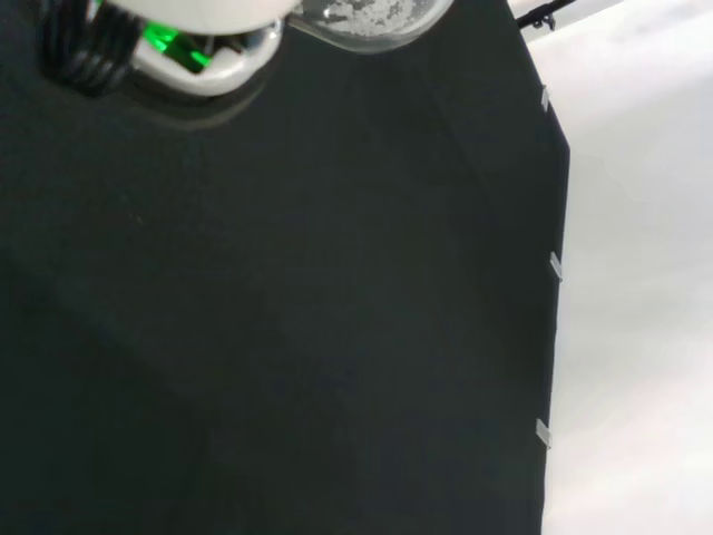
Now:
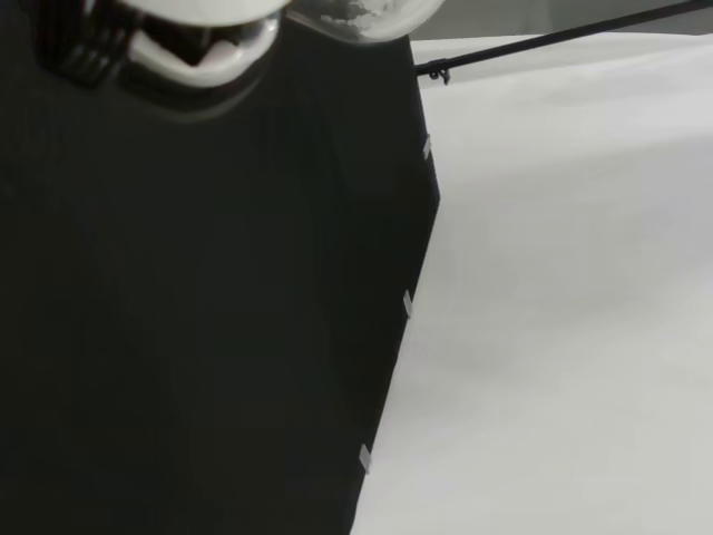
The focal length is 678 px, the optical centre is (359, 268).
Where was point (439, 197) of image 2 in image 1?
[568, 148]
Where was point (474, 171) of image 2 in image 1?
[601, 113]
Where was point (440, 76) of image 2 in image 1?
[544, 23]
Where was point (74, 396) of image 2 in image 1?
[240, 411]
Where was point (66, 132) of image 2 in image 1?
[182, 159]
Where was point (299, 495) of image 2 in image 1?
[480, 480]
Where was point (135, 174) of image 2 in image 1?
[254, 187]
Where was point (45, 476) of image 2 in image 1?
[227, 492]
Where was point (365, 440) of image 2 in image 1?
[540, 415]
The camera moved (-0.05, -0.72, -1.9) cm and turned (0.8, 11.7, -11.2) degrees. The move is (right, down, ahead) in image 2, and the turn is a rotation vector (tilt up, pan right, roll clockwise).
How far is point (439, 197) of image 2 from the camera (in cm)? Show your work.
Match in image 1: (568, 148)
Lens distortion: small
Without the rotation = (568, 148) rotated by (-0.8, -11.7, 11.2) degrees = (441, 190)
Disparity in y = 190 − 197 = -7 px, too small to triangulate
Depth ≈ 116.3 cm
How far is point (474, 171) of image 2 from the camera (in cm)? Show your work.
Match in image 1: (601, 113)
Lens distortion: small
Without the rotation = (601, 113) rotated by (-0.8, -11.7, 11.2) degrees = (477, 165)
Disparity in y = 165 − 171 = -6 px, too small to triangulate
Depth ≈ 119.8 cm
